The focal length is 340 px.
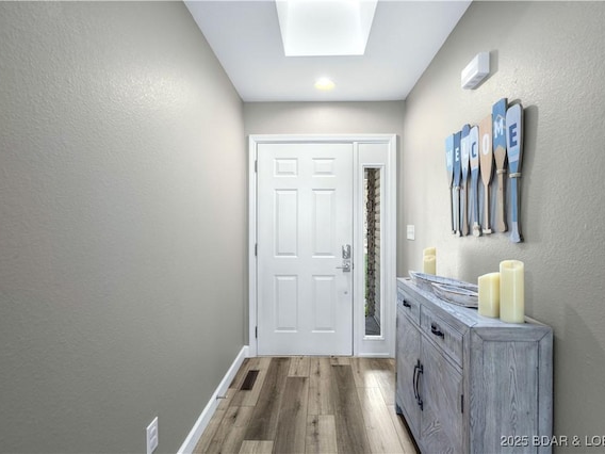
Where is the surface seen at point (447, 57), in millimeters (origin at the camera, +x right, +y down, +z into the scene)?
(910, -1062, 2074)

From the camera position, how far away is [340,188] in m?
3.10

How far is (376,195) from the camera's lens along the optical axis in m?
3.14

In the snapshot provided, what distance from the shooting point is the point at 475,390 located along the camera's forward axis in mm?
1172

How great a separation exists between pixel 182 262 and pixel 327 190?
1.67 metres

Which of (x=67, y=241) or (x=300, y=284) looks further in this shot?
(x=300, y=284)

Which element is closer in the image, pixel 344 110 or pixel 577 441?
pixel 577 441

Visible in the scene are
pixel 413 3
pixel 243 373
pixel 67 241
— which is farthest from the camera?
pixel 243 373

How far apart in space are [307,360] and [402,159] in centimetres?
204

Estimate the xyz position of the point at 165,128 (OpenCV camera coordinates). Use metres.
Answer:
(-0.64, -0.46, 1.58)

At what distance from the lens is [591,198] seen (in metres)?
0.99

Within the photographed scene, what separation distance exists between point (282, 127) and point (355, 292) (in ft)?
5.52

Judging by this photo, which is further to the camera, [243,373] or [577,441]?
[243,373]

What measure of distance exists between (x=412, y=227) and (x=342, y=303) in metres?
0.96

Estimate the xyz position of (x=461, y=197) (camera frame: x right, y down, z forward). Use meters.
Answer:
(0.88, -0.16, 1.83)

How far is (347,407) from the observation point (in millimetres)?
2269

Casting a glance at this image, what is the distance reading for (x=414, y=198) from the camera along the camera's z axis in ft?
9.08

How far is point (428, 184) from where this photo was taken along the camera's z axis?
2.44 metres

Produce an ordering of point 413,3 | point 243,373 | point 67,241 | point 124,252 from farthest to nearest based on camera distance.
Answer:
point 243,373, point 413,3, point 124,252, point 67,241

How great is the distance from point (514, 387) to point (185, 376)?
154 cm

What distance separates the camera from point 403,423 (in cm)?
209

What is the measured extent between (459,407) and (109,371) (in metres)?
1.29

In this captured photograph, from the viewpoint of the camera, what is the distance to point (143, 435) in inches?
54.9
